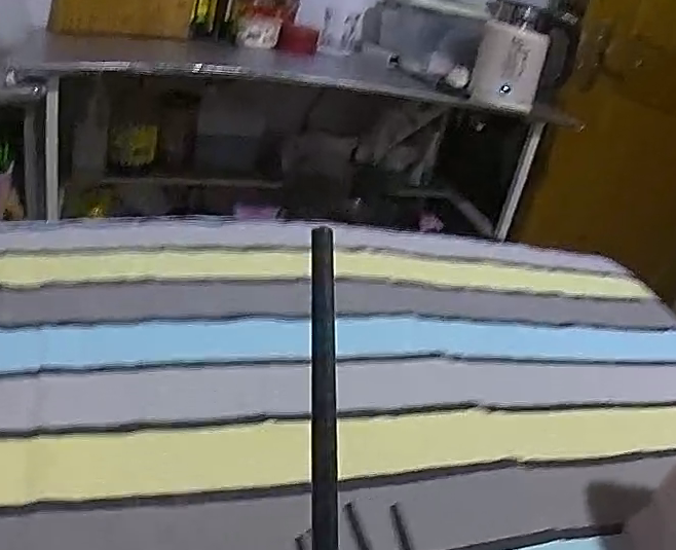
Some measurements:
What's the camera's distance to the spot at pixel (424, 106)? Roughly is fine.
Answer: 1.5 m
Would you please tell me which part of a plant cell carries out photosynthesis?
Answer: The chloroplast
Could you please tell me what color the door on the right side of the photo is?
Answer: Orange-brown
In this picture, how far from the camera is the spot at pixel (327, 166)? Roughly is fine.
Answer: 1.6 m
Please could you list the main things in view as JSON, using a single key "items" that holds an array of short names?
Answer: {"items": ["striped cloth", "dark upright rod", "table with a grey top", "white kettle-like appliance", "brown door", "assorted items on and under the table"]}
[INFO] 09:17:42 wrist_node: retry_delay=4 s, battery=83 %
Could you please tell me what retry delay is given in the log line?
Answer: The retry delay is 4 s.
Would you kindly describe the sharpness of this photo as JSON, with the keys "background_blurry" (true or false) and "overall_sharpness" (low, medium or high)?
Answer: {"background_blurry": true, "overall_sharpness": "low"}
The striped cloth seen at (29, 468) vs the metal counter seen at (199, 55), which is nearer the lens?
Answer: The striped cloth
